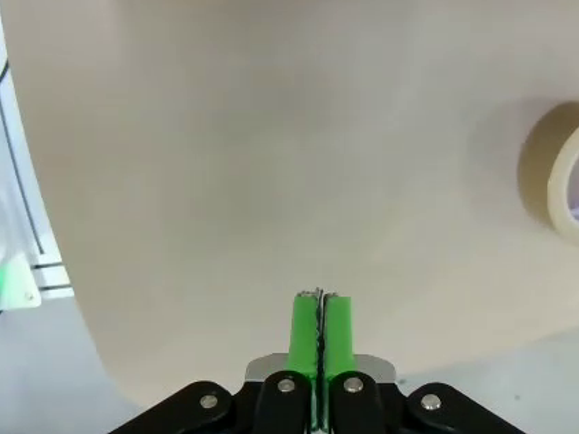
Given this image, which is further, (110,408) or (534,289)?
(110,408)

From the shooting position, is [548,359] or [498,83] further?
[548,359]

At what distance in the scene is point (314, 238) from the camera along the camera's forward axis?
0.40 meters

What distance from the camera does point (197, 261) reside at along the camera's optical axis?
397mm

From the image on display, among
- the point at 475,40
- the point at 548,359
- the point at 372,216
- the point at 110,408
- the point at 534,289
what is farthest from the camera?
the point at 548,359

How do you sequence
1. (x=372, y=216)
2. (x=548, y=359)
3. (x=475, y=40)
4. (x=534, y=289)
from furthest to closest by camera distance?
(x=548, y=359), (x=534, y=289), (x=372, y=216), (x=475, y=40)

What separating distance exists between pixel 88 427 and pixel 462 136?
1557mm

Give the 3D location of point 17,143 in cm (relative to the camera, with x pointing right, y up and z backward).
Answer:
(-30.1, 7.7, -49.0)

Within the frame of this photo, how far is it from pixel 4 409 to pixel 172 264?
1.49 meters

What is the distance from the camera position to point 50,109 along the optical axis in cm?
33.9

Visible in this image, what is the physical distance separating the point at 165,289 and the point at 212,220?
75mm

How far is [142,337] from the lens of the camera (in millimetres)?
421

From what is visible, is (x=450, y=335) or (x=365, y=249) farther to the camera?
(x=450, y=335)

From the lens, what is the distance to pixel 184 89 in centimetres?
34.3

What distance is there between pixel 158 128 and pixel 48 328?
1.19 m

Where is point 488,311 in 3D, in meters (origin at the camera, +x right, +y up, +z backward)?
(0.188, -0.091, -0.443)

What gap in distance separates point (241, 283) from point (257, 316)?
0.04 m

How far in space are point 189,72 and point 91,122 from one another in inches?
3.28

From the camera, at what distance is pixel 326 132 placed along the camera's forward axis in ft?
1.19

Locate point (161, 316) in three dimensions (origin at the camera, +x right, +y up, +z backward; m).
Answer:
(-0.110, -0.086, -0.414)

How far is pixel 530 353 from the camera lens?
1.60 meters

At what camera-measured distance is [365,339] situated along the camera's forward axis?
1.447 feet

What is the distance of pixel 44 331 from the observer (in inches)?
51.51
